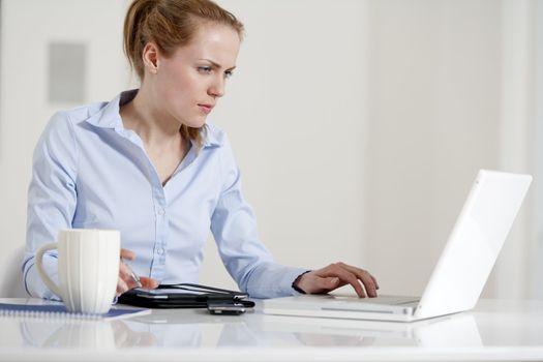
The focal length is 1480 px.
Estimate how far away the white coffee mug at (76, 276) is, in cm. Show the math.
Edges: (35, 263), (120, 263)
Physical size ≈ 10.8 cm
Size in pixels = 120 - 35 = 85 px
Distance = focal length · physical size / size in pixels = 1480 · 10.8 / 85 = 188.0 cm
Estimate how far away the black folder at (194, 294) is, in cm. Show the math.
Edges: (116, 300), (253, 301)
Physical size ≈ 18.9 cm
Size in pixels = √((253 - 116)² + (301 - 300)²) = 137 px
Distance = focal length · physical size / size in pixels = 1480 · 18.9 / 137 = 204.2 cm
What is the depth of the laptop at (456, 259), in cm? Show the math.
Edges: (296, 316), (529, 174)
Physical size ≈ 35.9 cm
Size in pixels = √((529 - 296)² + (316 - 174)²) = 273 px
Distance = focal length · physical size / size in pixels = 1480 · 35.9 / 273 = 194.6 cm
